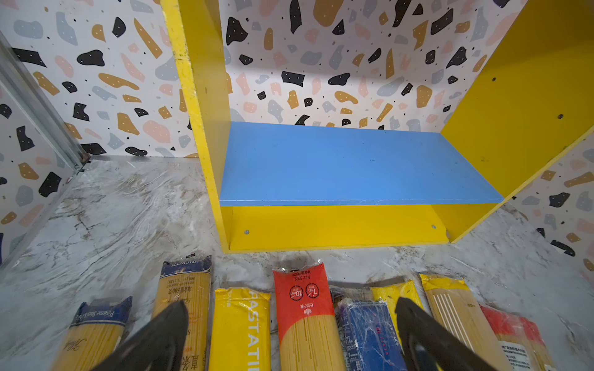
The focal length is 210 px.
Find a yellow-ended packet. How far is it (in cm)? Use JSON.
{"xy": [240, 340], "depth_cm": 28.6}
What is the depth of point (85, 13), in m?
0.353
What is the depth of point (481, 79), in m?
0.405
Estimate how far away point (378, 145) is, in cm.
43.0
